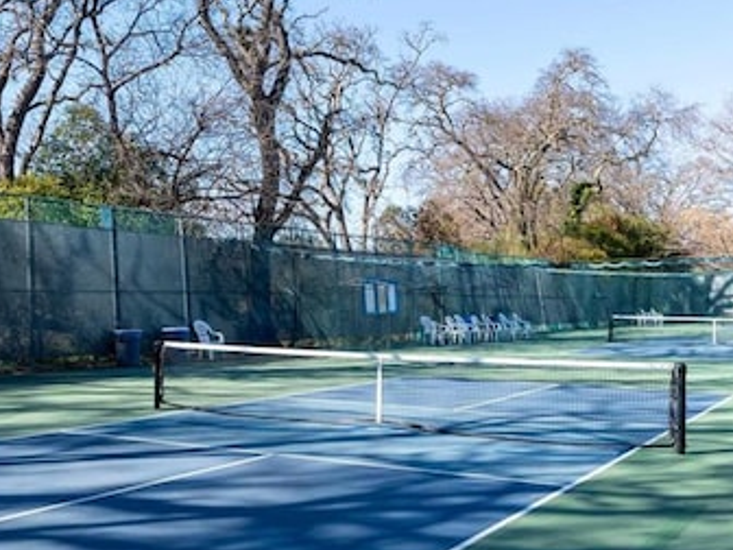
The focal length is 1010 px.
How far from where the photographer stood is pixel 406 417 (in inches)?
458

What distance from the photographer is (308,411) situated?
40.4ft

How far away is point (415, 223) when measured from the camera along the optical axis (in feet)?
181

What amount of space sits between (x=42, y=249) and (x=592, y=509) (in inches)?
574

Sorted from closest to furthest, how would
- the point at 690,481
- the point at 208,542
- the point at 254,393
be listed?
the point at 208,542, the point at 690,481, the point at 254,393

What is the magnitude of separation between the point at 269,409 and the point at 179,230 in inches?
406

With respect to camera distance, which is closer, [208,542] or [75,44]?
[208,542]

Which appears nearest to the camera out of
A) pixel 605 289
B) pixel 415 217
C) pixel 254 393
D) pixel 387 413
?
pixel 387 413

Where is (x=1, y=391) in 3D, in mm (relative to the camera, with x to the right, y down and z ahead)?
(-5340, 1712, 14878)

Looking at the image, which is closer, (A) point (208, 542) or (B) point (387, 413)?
(A) point (208, 542)

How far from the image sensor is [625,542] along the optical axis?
5917 mm

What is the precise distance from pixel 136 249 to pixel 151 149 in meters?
12.4

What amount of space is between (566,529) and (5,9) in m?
28.2

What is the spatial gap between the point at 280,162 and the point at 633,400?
21.3 metres

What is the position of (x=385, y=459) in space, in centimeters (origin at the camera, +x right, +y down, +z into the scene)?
(16, 159, 867)

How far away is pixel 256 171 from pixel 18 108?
773 cm

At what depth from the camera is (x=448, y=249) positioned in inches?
1291

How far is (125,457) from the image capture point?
8.77 meters

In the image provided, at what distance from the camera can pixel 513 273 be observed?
36.0m

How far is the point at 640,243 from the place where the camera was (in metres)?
51.0

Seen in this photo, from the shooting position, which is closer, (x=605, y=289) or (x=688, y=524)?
(x=688, y=524)

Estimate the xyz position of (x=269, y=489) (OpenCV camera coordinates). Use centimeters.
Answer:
(-70, 156, 731)

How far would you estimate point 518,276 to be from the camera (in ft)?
119
